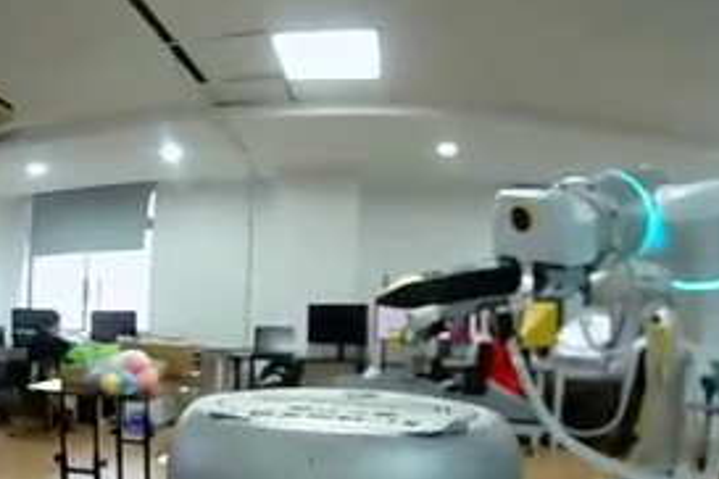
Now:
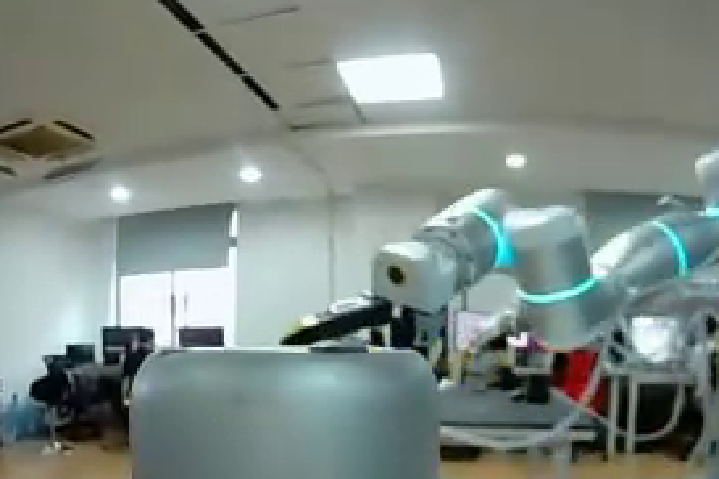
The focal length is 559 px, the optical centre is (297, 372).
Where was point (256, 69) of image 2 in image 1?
[187, 38]
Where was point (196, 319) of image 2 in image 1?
[108, 303]
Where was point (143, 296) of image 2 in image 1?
[56, 277]
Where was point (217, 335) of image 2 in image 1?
[130, 320]
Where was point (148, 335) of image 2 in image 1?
[57, 318]
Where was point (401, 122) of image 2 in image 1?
[333, 102]
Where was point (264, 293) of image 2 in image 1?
[179, 278]
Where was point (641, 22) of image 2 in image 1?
[596, 12]
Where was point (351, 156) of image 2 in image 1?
[277, 137]
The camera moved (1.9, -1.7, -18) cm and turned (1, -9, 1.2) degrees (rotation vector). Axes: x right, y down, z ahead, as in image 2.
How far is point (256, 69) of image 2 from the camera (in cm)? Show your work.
Match in image 1: (187, 38)
Lens distortion: too large to triangulate
Estimated depth: about 301.6 cm
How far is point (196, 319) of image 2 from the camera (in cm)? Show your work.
Match in image 1: (108, 303)
Lens distortion: too large to triangulate
Estimated depth: about 559.1 cm
